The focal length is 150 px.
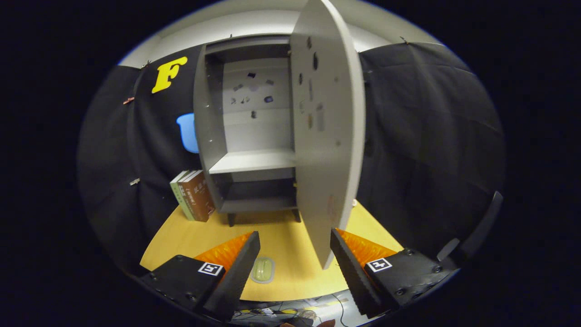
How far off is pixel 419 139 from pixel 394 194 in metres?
0.49

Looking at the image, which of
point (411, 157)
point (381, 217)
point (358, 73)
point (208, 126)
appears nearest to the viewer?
point (358, 73)

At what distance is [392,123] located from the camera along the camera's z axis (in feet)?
2.62

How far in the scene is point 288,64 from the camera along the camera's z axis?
586 millimetres

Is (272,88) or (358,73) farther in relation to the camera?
(272,88)

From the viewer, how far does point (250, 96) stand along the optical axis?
65.4 centimetres

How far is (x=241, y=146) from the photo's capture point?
2.460 feet

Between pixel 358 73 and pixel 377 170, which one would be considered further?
pixel 377 170

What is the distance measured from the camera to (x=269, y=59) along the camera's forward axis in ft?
1.90

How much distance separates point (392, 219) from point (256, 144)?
1126mm

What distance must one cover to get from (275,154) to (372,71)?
3.464 feet

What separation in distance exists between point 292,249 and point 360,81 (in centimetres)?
58.5

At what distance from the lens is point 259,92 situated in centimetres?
65.4

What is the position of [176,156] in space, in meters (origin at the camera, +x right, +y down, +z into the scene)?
(-0.750, -0.095, 0.729)

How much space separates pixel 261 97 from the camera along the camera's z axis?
66.7 cm

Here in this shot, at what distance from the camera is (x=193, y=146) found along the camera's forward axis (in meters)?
0.74

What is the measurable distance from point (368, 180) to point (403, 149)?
463 mm

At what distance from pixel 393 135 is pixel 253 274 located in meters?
1.13

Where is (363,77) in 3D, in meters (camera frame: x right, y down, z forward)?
(0.571, -0.870, 0.902)

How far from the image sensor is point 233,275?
2.53 inches

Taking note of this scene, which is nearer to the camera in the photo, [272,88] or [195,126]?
[195,126]

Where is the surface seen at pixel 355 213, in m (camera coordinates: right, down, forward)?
(0.322, 0.265, 0.710)

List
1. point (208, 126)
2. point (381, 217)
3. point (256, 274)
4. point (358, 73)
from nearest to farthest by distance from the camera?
point (358, 73)
point (256, 274)
point (208, 126)
point (381, 217)
